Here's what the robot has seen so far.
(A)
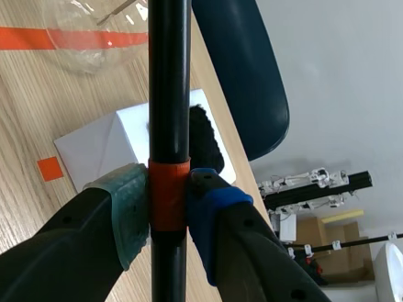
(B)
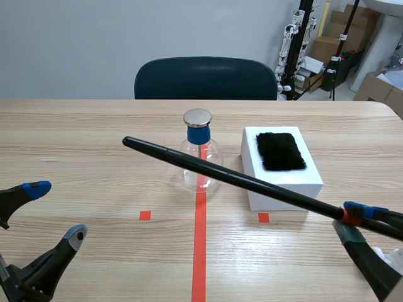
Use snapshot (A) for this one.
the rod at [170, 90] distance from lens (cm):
11
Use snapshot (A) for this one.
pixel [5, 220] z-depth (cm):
26
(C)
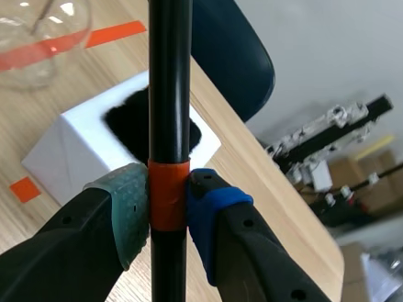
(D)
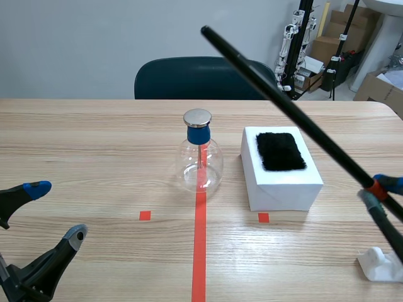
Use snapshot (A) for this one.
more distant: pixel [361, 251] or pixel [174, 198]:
pixel [361, 251]
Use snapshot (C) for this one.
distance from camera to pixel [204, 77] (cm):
62
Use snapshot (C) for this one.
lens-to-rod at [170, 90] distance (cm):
11
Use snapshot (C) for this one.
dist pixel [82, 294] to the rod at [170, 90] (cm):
6
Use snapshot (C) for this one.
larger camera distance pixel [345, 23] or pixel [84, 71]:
pixel [345, 23]
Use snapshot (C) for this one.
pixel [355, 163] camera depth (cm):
233
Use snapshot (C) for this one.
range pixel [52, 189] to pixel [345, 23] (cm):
151
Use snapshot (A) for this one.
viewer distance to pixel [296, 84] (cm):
160
